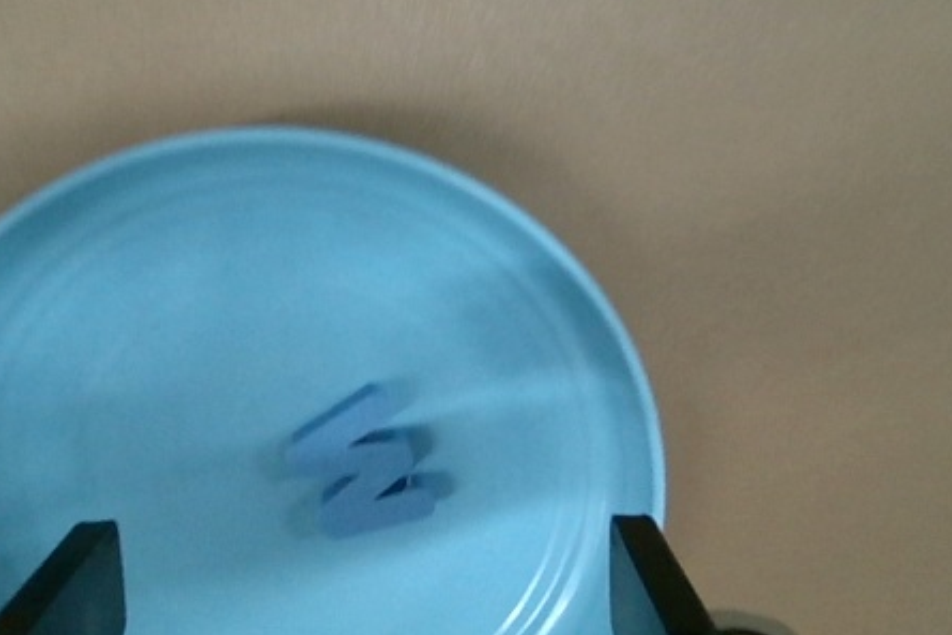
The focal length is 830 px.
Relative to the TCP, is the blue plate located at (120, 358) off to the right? no
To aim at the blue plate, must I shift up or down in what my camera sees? up
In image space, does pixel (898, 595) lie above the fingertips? no
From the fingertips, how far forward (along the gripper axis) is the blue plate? 5.0 cm
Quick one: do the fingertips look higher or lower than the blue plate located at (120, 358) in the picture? lower
